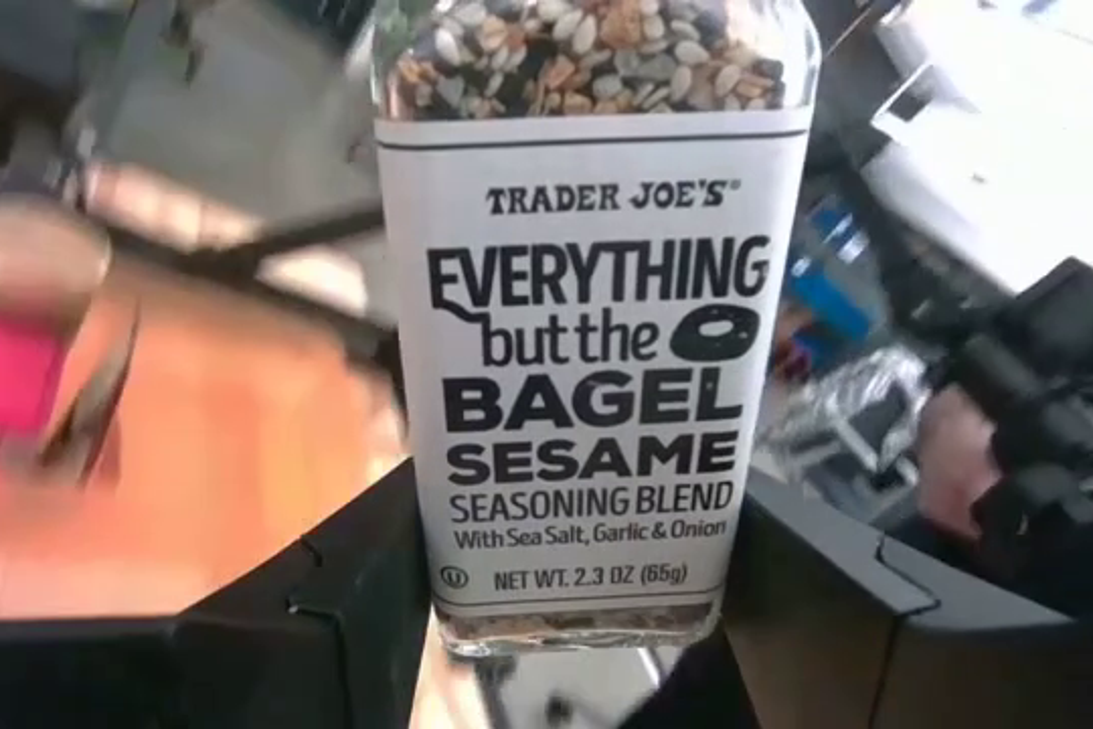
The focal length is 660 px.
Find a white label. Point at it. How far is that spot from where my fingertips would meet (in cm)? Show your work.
Where the fingertips would meet: at (576, 485), depth ≈ 11.0 cm
White label: at (596, 304), depth ≈ 7.1 cm
Forward = object depth − fingertip depth = 7.1 − 11.0 = -3.9 cm
Right of the fingertips ≈ -0.1 cm
Down from the fingertips ≈ -2.6 cm
Straight-line distance = √(forward² + right² + down²) = √((-3.9)² + (-0.1)² + (-2.6)²) = 4.7 cm
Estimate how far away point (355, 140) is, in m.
3.809
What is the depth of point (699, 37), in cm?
6.1
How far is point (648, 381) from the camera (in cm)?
7.6
